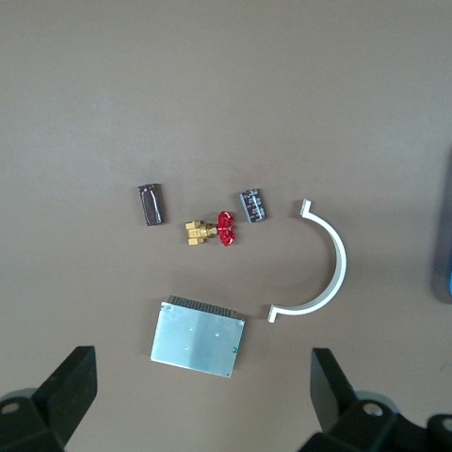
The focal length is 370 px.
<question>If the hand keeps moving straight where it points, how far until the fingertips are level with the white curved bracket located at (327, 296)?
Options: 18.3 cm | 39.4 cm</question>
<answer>39.4 cm</answer>
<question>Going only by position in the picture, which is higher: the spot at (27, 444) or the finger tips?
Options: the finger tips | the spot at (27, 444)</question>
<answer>the finger tips</answer>
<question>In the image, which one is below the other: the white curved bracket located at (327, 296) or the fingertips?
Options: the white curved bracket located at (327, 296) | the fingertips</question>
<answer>the fingertips</answer>
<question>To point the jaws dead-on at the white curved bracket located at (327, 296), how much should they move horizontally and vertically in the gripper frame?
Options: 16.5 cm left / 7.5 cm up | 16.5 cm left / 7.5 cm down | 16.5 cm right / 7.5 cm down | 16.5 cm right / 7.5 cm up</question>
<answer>16.5 cm right / 7.5 cm down</answer>
